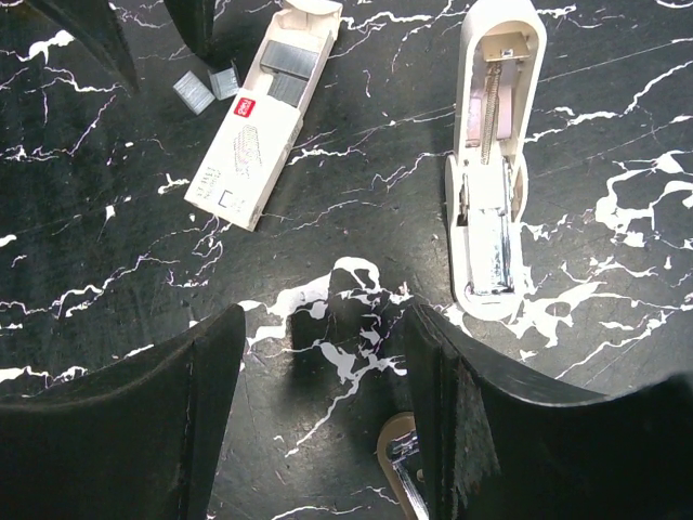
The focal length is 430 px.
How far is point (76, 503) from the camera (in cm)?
6.0
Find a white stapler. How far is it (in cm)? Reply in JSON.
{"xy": [492, 163], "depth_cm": 16.0}
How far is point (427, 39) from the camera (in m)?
0.190
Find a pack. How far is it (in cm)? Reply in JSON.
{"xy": [260, 118], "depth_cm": 17.7}
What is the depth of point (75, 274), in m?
0.204
